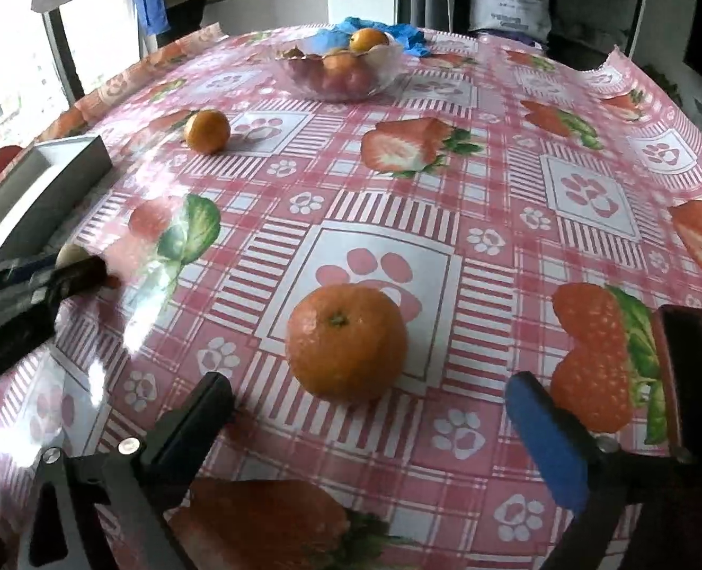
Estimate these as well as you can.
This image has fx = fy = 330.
The distance separating the surface at 241,375 and the surface at 100,385 is roughly 76 millimetres.
Measured in 3D, the distance from the surface at 150,140 to the surface at 228,270 is 211 millimetres.
Relative to the camera, the surface at 241,375 sits at a depth of 117 millimetres.
